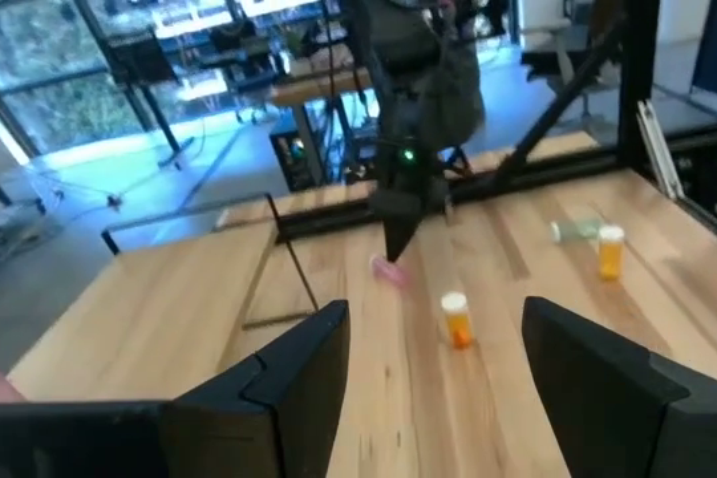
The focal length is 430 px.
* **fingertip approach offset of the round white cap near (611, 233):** 36.5 cm
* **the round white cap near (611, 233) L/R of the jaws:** Right
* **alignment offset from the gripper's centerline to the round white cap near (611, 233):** Right: 23.3 cm / down: 10.0 cm
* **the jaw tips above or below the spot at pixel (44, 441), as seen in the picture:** Above
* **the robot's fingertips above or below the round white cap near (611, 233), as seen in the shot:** Below
